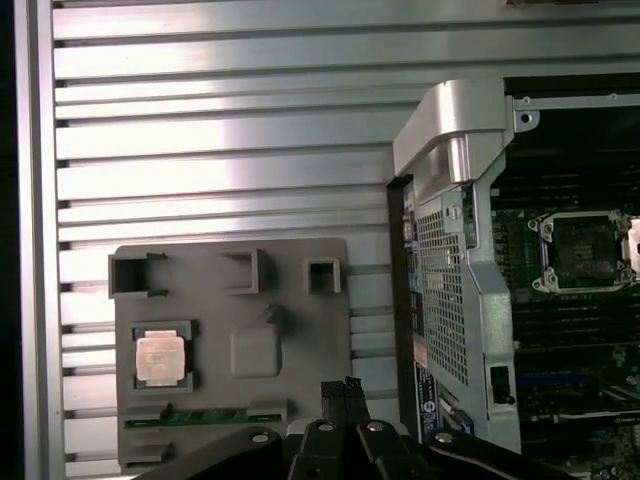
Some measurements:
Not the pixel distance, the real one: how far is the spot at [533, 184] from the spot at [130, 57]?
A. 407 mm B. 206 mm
A
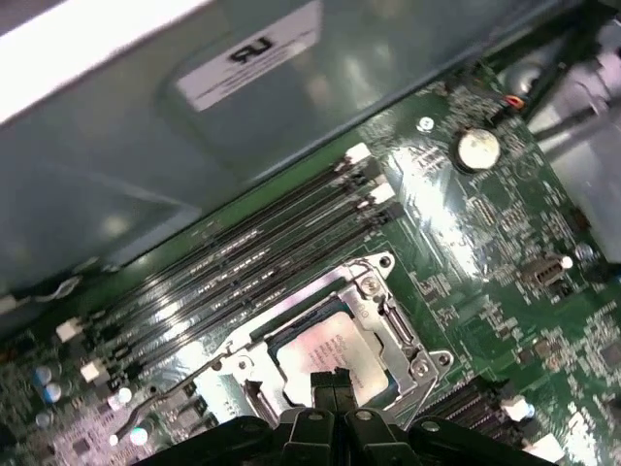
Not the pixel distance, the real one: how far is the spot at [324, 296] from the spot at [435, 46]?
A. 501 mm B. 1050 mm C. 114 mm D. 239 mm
C
